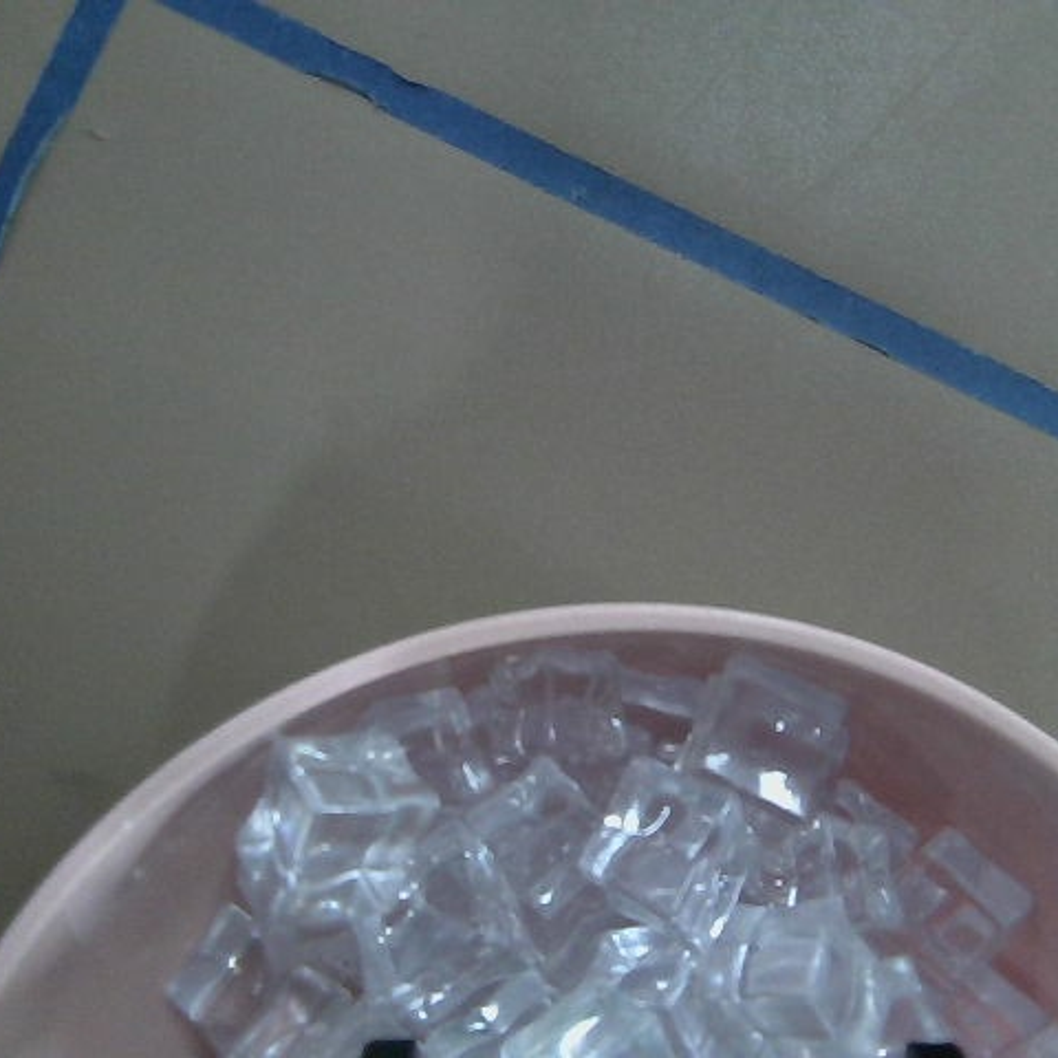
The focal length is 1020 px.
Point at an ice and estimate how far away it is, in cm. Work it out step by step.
Location: (772, 737)
Edge pixels: (745, 795), (795, 677)
Apparent span = sqrt((795 - 745)^2 + (795 - 677)^2) = 128 px
True span: about 2.2 cm
Depth = focal length * true span / apparent span = 1020 * 2.2 / 128 = 17.5 cm
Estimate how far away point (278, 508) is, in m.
0.233
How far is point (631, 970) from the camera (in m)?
0.170
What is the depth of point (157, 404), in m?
0.232
